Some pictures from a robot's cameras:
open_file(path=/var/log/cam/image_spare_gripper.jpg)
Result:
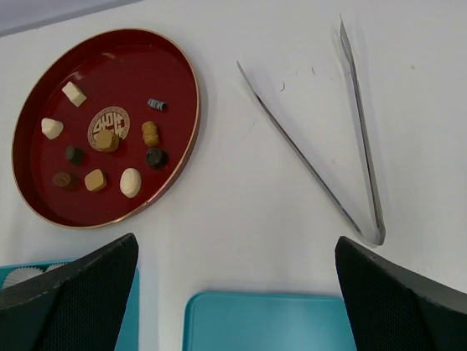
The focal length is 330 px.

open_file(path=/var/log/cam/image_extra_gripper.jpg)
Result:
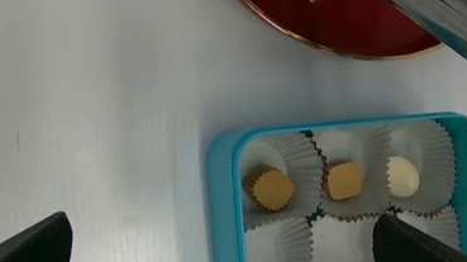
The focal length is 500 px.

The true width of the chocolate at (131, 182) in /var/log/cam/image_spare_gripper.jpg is 1.1 inches.
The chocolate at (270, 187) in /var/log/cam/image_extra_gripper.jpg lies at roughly 13.1 inches from the camera.
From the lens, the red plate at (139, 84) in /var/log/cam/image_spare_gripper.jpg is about 18.6 inches away.
